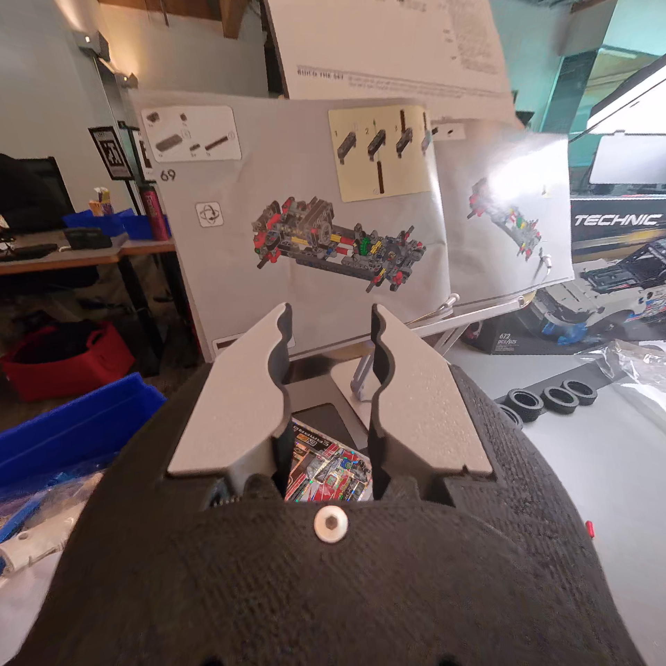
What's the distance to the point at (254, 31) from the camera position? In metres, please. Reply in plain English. The camera sees the point at (254, 31) at a depth of 4.974 m.
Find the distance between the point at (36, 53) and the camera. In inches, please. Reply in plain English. The point at (36, 53) has a depth from the camera of 106.0 in.
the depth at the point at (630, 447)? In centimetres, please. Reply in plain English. Measured from the camera, the point at (630, 447) is 35.0 cm away.
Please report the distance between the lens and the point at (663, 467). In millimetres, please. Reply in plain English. The z-distance from the camera to the point at (663, 467) is 327 mm.
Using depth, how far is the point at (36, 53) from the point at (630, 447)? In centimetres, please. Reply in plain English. The distance separating the point at (36, 53) and the point at (630, 447) is roughly 489.6 cm.
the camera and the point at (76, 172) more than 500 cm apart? No.
